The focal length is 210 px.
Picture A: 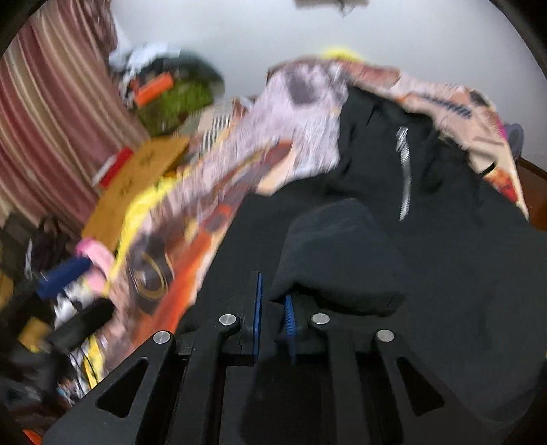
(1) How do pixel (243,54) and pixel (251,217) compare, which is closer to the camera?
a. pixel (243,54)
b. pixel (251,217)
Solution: b
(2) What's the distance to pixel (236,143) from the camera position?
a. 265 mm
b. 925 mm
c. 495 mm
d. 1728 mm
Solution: c
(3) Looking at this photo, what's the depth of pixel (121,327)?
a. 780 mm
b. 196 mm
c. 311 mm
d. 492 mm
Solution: c
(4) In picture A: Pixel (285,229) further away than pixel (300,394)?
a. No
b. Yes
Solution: b
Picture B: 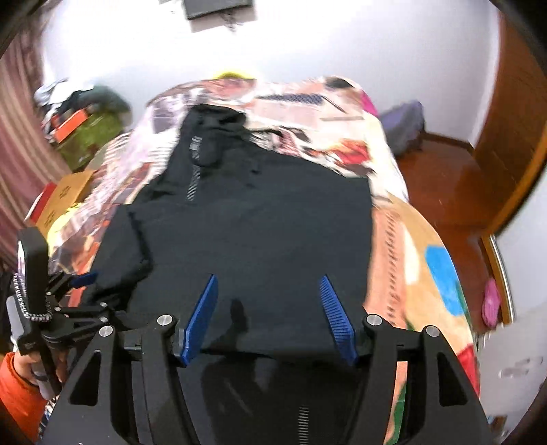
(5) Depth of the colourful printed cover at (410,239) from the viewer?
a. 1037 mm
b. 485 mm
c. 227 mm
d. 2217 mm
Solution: c
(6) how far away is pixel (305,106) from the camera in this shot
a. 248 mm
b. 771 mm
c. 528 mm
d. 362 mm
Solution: c
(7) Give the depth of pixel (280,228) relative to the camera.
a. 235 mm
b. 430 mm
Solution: a
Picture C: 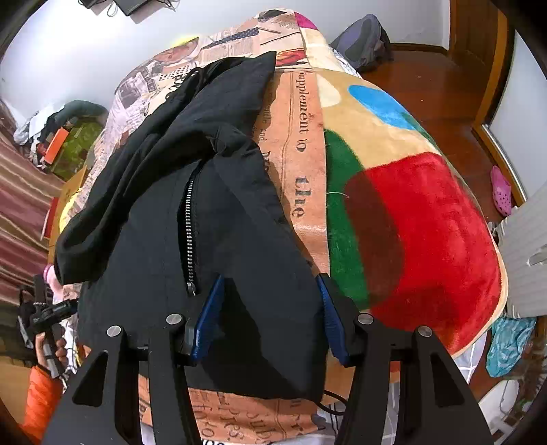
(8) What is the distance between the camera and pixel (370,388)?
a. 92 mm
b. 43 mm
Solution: b
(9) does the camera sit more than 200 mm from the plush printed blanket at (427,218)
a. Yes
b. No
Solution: b
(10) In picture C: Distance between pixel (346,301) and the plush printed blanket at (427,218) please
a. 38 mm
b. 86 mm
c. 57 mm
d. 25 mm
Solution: b
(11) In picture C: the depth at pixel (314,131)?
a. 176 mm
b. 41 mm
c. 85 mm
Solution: a
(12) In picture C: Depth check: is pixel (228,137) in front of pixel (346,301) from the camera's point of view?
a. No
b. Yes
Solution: a
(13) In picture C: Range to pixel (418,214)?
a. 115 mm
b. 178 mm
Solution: a
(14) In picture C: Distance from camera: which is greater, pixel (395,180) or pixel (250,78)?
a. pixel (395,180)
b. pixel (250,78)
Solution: b
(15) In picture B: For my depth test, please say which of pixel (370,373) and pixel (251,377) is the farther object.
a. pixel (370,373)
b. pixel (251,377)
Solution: b
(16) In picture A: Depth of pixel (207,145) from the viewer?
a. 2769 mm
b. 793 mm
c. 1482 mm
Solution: b
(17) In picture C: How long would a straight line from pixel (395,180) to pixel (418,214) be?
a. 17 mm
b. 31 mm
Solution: b
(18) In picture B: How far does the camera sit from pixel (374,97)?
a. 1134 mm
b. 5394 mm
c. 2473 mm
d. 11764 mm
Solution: a
